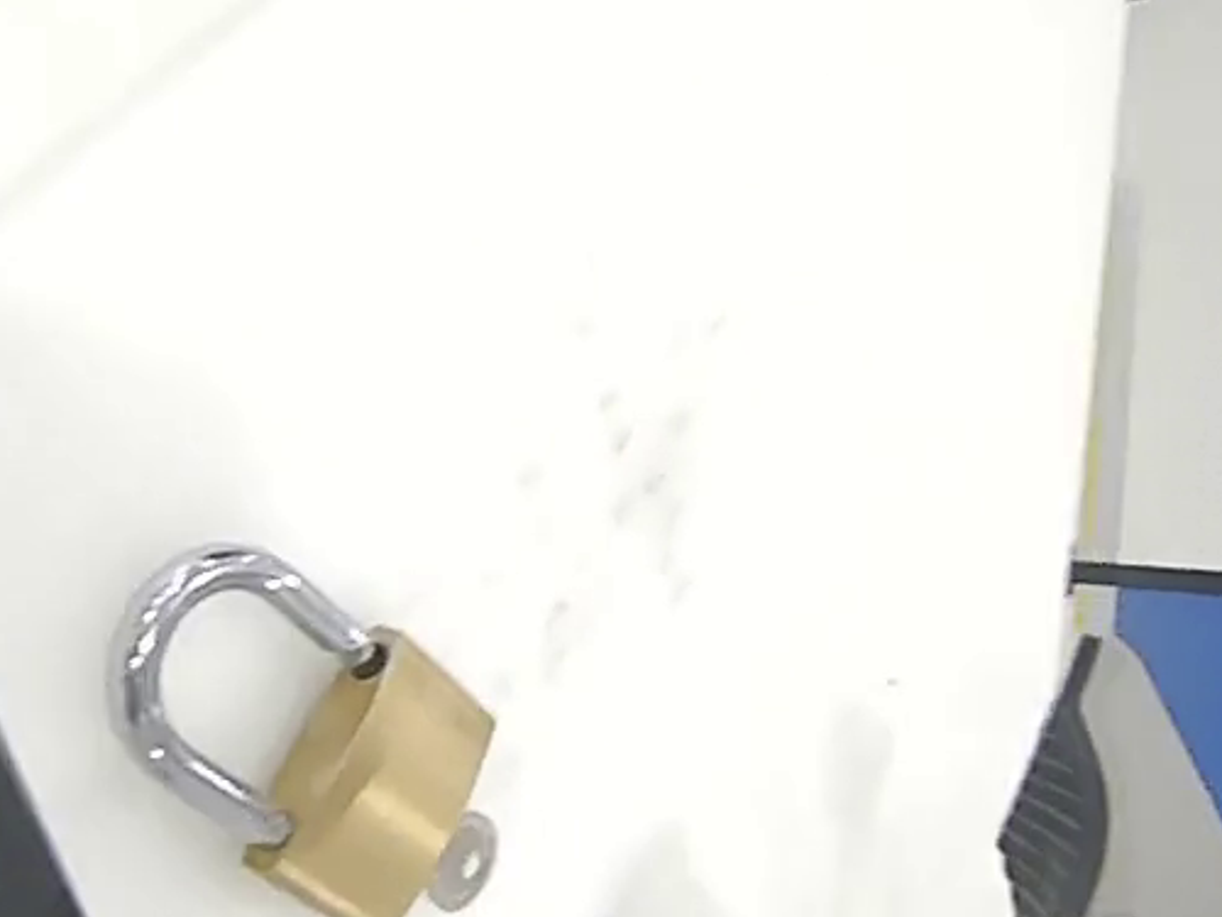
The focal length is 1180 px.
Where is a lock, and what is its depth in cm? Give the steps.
Location: (370, 815)
Edge pixels: (243, 847), (380, 627)
Apparent size = √((380 - 243)² + (847 - 627)²) = 259 px
Physical size ≈ 4.2 cm
Depth = focal length · physical size / apparent size = 1180 · 4.2 / 259 = 19.1 cm
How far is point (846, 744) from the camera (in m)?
0.394
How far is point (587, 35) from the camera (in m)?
0.227
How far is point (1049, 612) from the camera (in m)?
0.598
